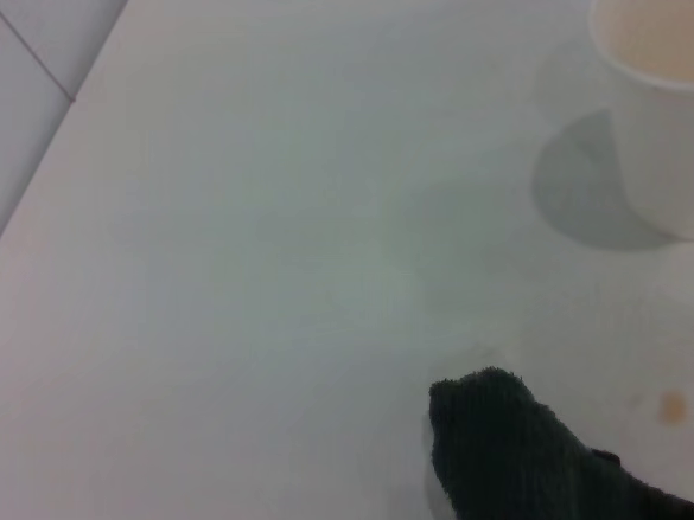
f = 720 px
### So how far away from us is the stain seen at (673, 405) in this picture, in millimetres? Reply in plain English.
The stain seen at (673, 405) has a depth from the camera of 225mm.

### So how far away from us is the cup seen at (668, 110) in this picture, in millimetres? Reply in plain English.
The cup seen at (668, 110) has a depth from the camera of 202mm.

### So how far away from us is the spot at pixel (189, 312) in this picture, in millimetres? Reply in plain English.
The spot at pixel (189, 312) has a depth from the camera of 306mm.

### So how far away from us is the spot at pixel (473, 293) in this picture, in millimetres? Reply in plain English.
The spot at pixel (473, 293) has a depth from the camera of 270mm.

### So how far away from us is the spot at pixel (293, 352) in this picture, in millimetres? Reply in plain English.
The spot at pixel (293, 352) has a depth from the camera of 278mm.

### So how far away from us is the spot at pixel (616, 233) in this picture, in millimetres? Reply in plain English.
The spot at pixel (616, 233) has a depth from the camera of 266mm.

